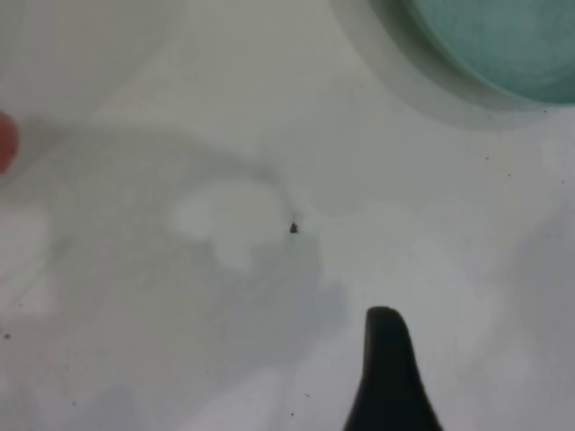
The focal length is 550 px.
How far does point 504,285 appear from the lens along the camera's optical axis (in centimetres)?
30.4

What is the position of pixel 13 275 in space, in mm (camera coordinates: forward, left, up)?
(215, 108, -21)

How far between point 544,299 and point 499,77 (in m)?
0.128

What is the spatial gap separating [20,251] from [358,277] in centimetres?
14.9

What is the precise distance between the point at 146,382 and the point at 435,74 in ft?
0.661

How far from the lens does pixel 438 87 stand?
0.924ft

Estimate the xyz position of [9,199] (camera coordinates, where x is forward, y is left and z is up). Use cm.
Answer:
(21.3, 10.9, 0.9)

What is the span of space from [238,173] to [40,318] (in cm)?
9.9

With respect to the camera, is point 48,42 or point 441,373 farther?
point 441,373

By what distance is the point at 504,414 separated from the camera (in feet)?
1.007

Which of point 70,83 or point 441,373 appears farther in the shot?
point 441,373

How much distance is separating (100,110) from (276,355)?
0.132 m

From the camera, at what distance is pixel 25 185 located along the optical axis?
0.215 m

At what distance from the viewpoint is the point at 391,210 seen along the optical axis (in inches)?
10.84

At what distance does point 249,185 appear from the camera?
248 mm

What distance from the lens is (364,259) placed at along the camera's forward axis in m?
0.271

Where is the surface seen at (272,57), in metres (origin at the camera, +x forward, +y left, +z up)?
(0.249, 0.009, 0.074)

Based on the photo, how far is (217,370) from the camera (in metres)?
0.246

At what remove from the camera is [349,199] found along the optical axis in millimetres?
266

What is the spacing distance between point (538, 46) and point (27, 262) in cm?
26.8
